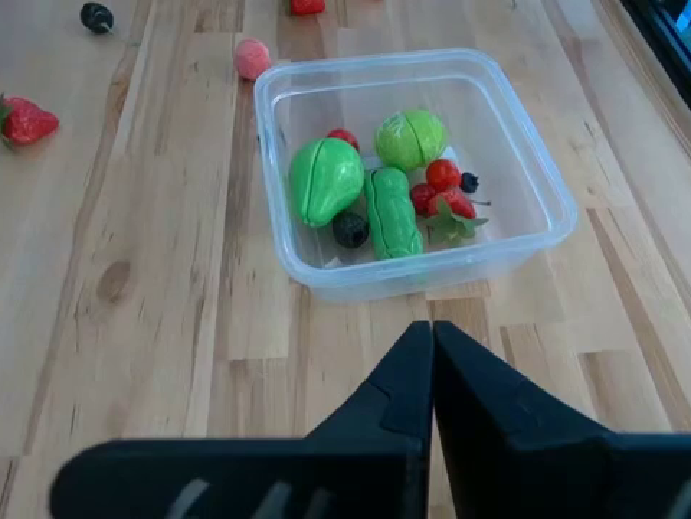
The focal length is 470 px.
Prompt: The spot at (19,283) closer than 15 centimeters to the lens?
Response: no

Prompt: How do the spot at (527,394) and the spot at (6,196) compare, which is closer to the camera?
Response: the spot at (527,394)

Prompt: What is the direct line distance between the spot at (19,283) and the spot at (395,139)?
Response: 25.9 centimeters

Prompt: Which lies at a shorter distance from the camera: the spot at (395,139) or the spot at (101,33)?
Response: the spot at (395,139)

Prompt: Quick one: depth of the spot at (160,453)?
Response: 3.6 centimeters

